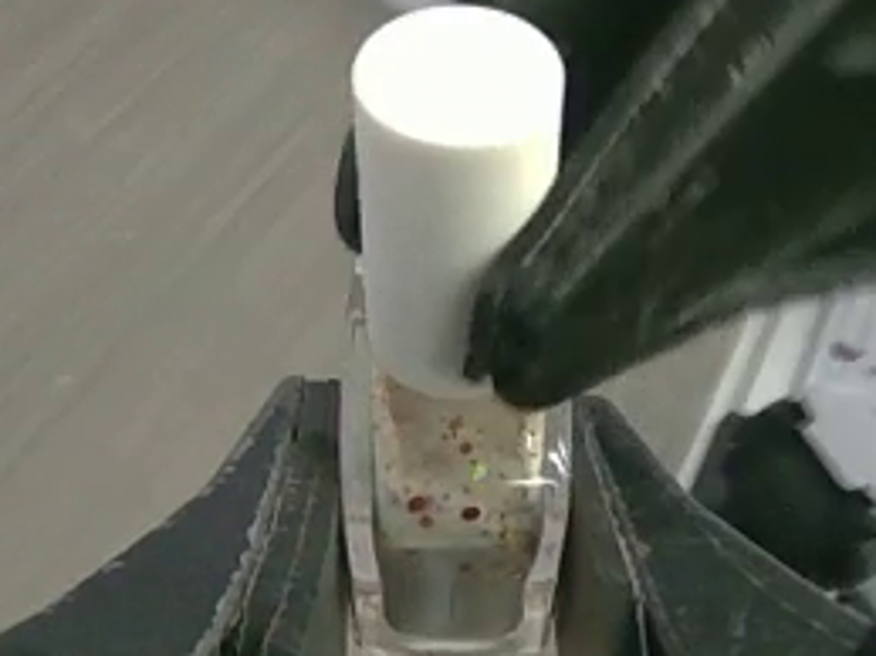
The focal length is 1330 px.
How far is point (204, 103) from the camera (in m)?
0.780
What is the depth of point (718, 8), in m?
0.103
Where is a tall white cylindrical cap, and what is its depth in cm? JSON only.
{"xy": [458, 86], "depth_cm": 9.6}
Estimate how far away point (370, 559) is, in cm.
12.6
